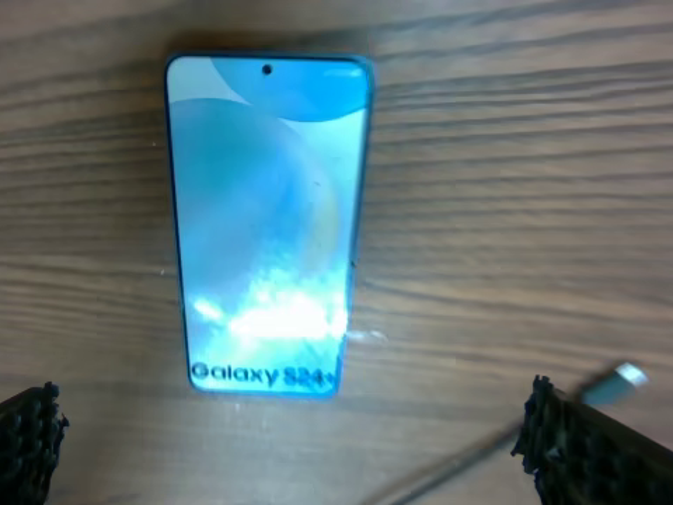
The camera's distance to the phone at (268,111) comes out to 16.5 centimeters.
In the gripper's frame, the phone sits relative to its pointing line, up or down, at 4.6 centimeters up.
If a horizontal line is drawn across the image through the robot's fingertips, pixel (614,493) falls below it.
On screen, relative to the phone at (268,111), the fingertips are lower.
